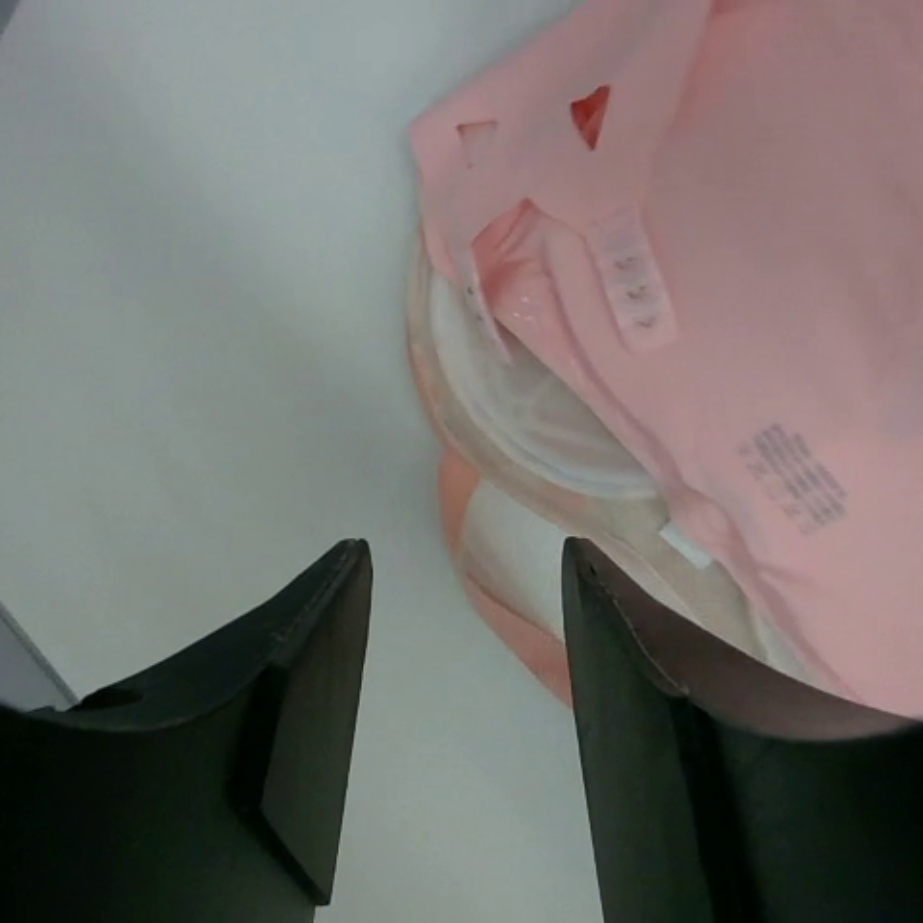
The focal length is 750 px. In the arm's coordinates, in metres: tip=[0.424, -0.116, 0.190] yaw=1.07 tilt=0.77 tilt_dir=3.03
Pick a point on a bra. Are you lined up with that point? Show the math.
Bra: at (795, 289)
Where the gripper would land if lowered straight down: (608, 442)
Offset right in the image ≈ 0.065 m
Offset up in the image ≈ 0.058 m
Image right, in the arm's axes = (cos(yaw), sin(yaw)) = (cos(1.07), sin(1.07)) = (0.480, 0.877)
Image up, in the arm's axes = (-sin(yaw), cos(yaw)) = (-0.877, 0.480)
Move = offset right * image right + offset up * image up = 0.065 * (0.480, 0.877) + 0.058 * (-0.877, 0.480) = (-0.020, 0.085) m
Target = tip + move = (0.424, -0.116) + (-0.020, 0.085) = (0.404, -0.031) m
Length of the move = sqrt((-0.020)^2 + 0.085^2) = 0.087 m
Lined up (within 0.02 m)? 0.087 >= 0.02, so no
